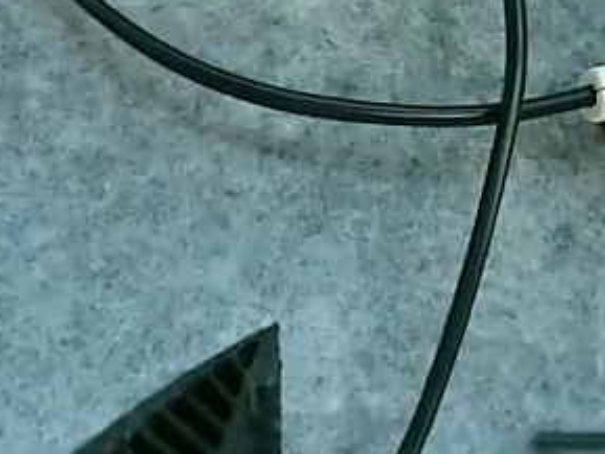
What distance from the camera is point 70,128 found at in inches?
6.72

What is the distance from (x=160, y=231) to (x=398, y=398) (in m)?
0.051

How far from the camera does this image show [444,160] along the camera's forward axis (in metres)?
0.178

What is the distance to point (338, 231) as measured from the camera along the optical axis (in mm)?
172

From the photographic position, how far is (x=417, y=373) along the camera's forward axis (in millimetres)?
167

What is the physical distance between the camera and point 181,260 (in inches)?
6.58

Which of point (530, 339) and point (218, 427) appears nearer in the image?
point (218, 427)

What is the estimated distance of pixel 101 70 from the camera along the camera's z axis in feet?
0.571

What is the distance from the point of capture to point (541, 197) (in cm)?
17.8

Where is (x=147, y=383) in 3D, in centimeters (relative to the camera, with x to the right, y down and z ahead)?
(-2.6, 2.7, 16.1)

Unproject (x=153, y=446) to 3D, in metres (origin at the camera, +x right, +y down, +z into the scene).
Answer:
(-0.016, 0.024, 0.105)

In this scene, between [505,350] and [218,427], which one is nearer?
[218,427]

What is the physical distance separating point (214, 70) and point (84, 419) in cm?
6.3

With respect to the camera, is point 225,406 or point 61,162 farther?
point 61,162

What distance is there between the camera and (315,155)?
17.5cm

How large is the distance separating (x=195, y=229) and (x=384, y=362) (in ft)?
0.135

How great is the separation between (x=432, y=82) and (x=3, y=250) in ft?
0.277
